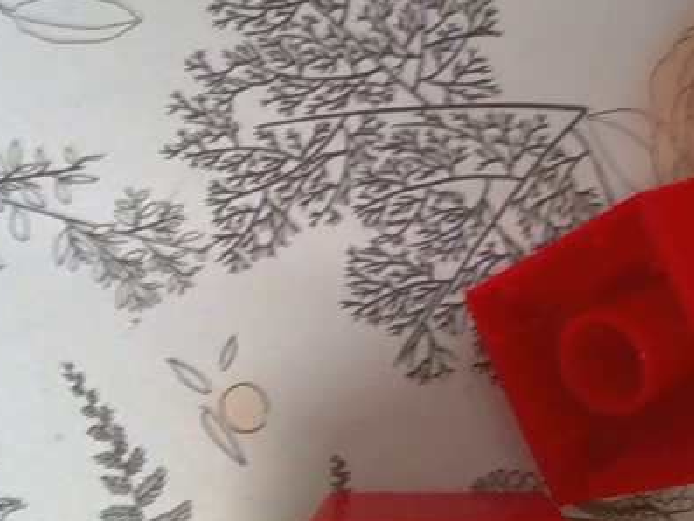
Work out how far the spot at (320, 516) is from the camera's viewpoint. No need to be exact. Reply in plain English.
The z-distance from the camera to the spot at (320, 516) is 8 cm.
Is the spot at (149, 347) more remote from the camera than the spot at (605, 474)?
Yes.
What's the depth to the spot at (528, 34)? No need to be exact. Reply in plain English.
The camera's distance to the spot at (528, 34) comes out to 10 cm.
distance from camera to the spot at (446, 340)? No need to be exact. Reply in plain English.
The image puts the spot at (446, 340) at a depth of 10 cm.
